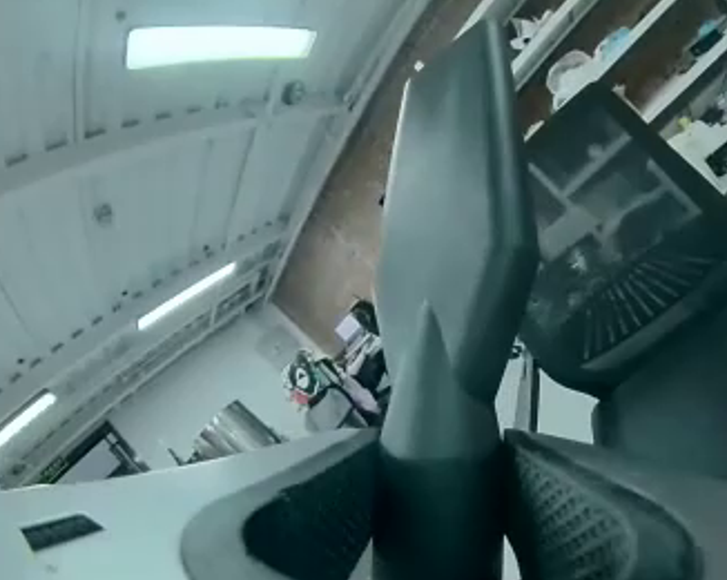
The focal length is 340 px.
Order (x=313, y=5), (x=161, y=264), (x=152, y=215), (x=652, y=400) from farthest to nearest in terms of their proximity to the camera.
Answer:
(x=161, y=264)
(x=152, y=215)
(x=313, y=5)
(x=652, y=400)

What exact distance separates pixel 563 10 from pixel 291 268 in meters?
4.900

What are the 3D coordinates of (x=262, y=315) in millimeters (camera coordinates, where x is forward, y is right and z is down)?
(6141, -1822, 463)

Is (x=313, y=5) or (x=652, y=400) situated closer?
(x=652, y=400)

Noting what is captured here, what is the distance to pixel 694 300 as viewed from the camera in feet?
1.495

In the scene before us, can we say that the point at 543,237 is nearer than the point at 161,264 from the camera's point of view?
Yes

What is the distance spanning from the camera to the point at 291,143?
12.245 ft

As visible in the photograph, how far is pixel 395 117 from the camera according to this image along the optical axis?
3275 millimetres

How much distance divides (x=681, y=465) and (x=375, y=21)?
3940mm

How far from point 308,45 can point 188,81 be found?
2.878 ft

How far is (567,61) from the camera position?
5.687 feet

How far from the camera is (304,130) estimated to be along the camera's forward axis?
145.76 inches

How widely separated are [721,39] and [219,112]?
3.578m

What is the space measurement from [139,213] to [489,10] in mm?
3201

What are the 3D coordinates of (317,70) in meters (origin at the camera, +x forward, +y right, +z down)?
(2.981, -0.526, -2.120)

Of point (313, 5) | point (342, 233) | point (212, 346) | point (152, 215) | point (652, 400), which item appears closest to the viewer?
point (652, 400)

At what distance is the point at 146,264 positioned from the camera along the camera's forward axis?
3.341 meters

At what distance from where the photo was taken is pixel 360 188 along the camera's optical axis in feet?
13.041

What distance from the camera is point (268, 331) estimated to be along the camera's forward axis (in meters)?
6.026

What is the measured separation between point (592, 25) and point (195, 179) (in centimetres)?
367.8

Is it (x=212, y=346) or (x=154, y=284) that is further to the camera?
(x=212, y=346)

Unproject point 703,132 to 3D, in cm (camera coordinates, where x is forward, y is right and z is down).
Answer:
(127.2, 202.0, -96.5)

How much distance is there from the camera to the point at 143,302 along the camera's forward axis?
11.801 feet
